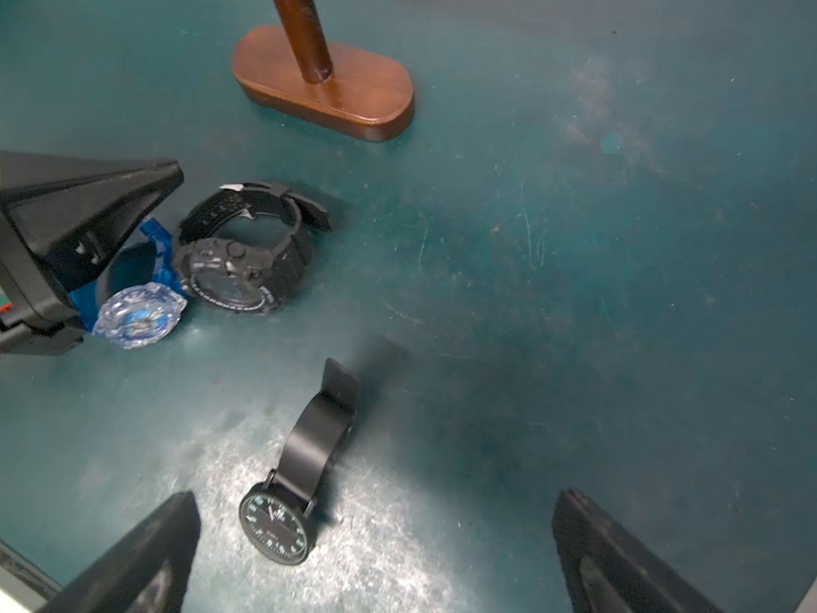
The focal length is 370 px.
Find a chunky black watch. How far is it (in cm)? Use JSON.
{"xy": [241, 276], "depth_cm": 17.9}
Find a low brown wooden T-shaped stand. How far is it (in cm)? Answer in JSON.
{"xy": [346, 89], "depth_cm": 23.2}
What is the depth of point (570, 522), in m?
0.089
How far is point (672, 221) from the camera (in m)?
0.205
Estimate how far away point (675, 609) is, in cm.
6.0
